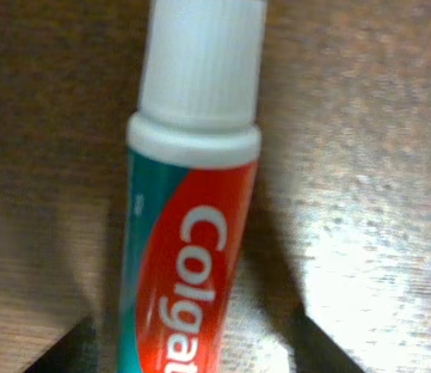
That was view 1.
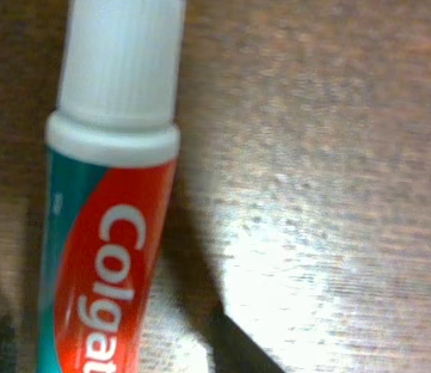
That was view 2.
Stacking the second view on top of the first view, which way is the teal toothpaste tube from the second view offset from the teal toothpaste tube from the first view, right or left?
left
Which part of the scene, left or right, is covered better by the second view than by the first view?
right
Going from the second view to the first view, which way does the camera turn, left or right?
left
